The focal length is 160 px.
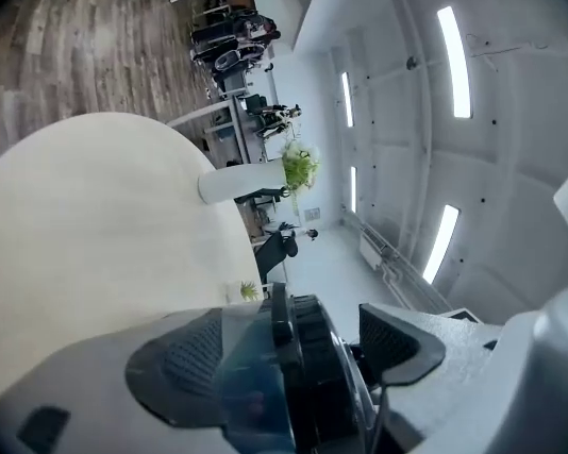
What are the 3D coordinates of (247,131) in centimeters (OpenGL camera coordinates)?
(-40.5, 104.9, -159.5)

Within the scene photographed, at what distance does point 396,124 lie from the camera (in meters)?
2.542

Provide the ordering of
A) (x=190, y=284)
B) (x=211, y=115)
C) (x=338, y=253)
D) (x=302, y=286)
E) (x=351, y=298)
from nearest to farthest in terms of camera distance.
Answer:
(x=190, y=284) → (x=211, y=115) → (x=351, y=298) → (x=302, y=286) → (x=338, y=253)

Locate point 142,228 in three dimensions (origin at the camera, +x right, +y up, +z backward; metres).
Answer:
(-0.208, -0.001, -0.193)

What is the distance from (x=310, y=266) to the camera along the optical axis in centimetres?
442.6

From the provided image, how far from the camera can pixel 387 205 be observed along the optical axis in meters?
3.544

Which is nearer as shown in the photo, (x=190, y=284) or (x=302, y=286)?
(x=190, y=284)

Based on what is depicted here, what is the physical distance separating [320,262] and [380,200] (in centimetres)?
236.0

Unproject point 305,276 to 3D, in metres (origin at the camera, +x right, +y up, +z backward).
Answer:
(0.576, -1.332, -4.123)

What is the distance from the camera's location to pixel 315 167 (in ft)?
1.308

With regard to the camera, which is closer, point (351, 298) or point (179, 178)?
point (179, 178)

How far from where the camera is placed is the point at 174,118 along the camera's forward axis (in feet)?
4.698

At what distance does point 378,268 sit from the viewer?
11.389 feet

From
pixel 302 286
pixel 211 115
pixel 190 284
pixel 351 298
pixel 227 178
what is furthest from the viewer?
pixel 302 286

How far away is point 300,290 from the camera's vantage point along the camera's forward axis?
3767 mm

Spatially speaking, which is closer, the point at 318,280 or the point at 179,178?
the point at 179,178

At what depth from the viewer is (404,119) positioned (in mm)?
2287

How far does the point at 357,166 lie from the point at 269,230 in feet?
10.821

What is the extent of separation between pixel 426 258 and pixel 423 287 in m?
0.601

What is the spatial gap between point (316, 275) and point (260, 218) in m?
2.525

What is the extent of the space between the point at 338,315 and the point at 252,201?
3.949 meters

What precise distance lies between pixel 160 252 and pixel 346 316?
3624mm

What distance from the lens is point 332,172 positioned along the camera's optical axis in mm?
4939
